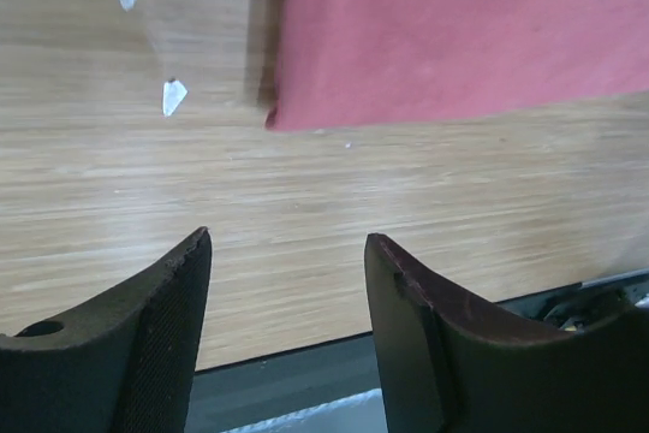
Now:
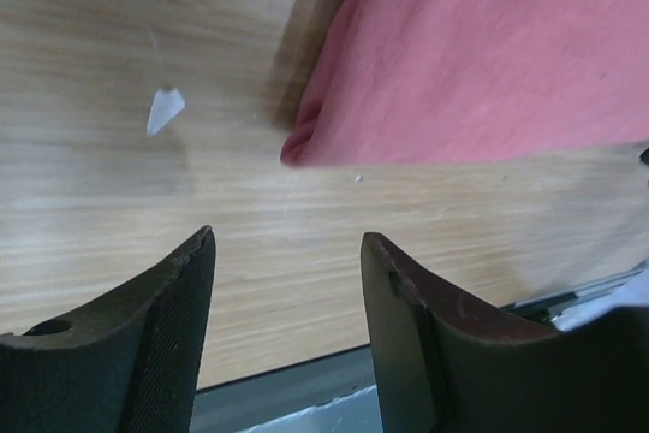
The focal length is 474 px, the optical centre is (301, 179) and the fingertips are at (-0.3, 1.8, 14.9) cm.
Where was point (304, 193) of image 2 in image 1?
[304, 160]
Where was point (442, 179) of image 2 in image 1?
[434, 143]
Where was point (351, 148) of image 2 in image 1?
[314, 111]
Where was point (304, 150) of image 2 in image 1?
[277, 117]
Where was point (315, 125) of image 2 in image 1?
[279, 96]
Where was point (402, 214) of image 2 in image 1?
[404, 179]
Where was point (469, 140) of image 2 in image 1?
[423, 98]
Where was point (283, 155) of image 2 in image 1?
[266, 124]
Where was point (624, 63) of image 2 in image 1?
[556, 15]
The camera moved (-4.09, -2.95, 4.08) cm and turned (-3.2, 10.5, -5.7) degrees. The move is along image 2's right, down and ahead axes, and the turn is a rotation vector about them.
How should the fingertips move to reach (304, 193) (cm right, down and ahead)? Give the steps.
Same point in image 1: (304, 160)
Lens distortion: small
With the camera's turn undone = (304, 160) rotated by (3.2, -10.5, 5.7) degrees = (219, 129)
Disparity in x = 219 - 304 = -85 px
Pixels from centre = 219 - 301 = -82 px
Depth = (focal length * move right - pixels from centre * move ahead) / disparity = (474 * (-4.09) - (-82) * 4.08) / (-85) = (-1938.66 - (-334.56)) / (-85) = -1604.1 / (-85) = 18.9 cm
Right of the camera = (x - centre x) * depth / focal length = (304 - 301) * 18.9 / 474 = 0.1 cm
Down from the camera = (y - centre y) * depth / focal length = (193 - 179) * 18.9 / 474 = 0.6 cm
Offset = (right, down, depth) - fingertips = (0.1, 0.6, 18.9) - (-0.3, 1.8, 14.9) = (0.4, -1.2, 4.0) cm
Between the fingers? no
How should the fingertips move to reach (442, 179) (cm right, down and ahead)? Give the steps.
Same point in image 1: (434, 143)
Lens distortion: small
With the camera's turn undone = (434, 143) rotated by (3.2, -10.5, 5.7) degrees = (349, 127)
Disparity in x = 349 - 442 = -93 px
Pixels from centre = 349 - 301 = 48 px
Depth = (focal length * move right - pixels from centre * move ahead) / disparity = (474 * (-4.09) - 48 * 4.08) / (-93) = (-1938.66 - 195.84) / (-93) = -2134.5 / (-93) = 23.0 cm
Right of the camera = (x - centre x) * depth / focal length = (442 - 301) * 23.0 / 474 = 6.8 cm
Down from the camera = (y - centre y) * depth / focal length = (179 - 179) * 23.0 / 474 = 0.0 cm
Offset = (right, down, depth) - fingertips = (6.8, 0.0, 23.0) - (-0.3, 1.8, 14.9) = (7.1, -1.8, 8.1) cm
Between the fingers? no
